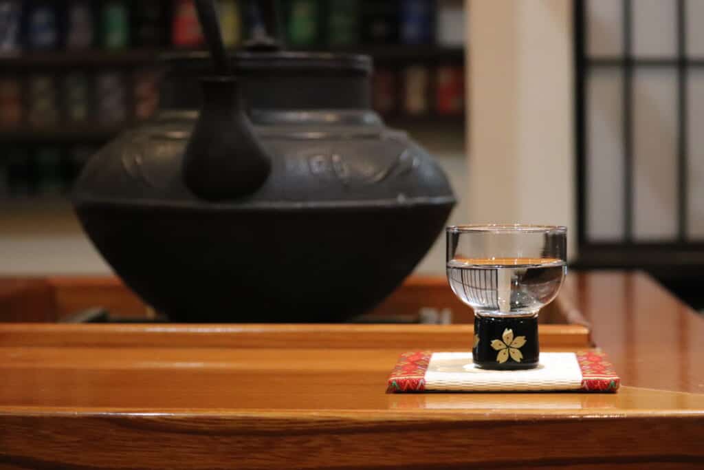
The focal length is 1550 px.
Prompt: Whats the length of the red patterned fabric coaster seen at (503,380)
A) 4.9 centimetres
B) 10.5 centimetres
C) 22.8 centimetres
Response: B

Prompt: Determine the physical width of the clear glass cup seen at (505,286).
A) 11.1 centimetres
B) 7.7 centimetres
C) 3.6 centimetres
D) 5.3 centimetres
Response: D

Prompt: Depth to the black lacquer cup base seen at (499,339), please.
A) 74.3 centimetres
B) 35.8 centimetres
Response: A

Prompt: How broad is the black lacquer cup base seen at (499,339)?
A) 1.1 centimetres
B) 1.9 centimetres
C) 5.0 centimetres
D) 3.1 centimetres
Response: D

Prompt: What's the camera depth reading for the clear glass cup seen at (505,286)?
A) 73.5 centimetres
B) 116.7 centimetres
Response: A

